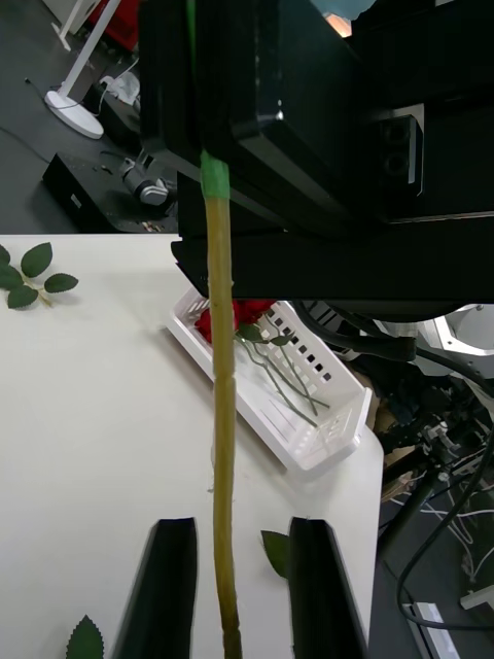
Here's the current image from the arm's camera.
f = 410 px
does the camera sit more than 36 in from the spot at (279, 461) Nope
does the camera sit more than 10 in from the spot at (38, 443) Yep
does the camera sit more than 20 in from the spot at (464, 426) Yep
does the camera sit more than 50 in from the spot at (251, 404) Nope
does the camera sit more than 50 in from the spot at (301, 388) Nope
